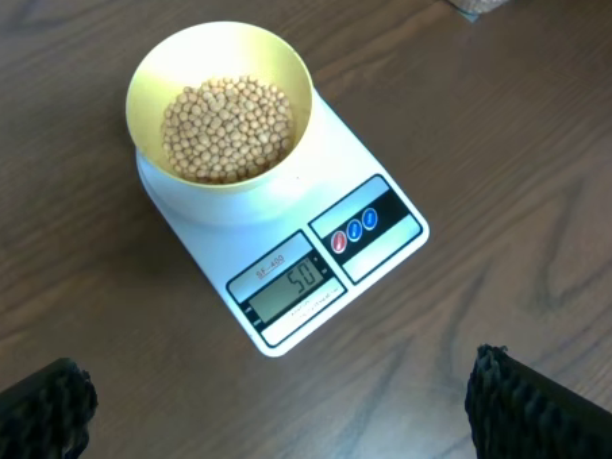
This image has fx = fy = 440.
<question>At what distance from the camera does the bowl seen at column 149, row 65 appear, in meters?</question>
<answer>The bowl seen at column 149, row 65 is at a depth of 0.282 m.</answer>
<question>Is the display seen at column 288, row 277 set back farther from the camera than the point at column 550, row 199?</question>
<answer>Nope</answer>
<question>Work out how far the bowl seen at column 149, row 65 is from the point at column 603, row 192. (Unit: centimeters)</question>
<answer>The 3D distance between the bowl seen at column 149, row 65 and the point at column 603, row 192 comes to 35.6 cm.</answer>
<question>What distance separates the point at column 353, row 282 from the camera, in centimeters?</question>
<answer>Seen from the camera, the point at column 353, row 282 lies at a depth of 31.4 cm.</answer>
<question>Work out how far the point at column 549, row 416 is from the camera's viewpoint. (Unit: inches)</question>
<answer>Looking through the camera, the point at column 549, row 416 is about 2.9 in away.</answer>
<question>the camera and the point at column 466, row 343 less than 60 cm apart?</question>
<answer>Yep</answer>
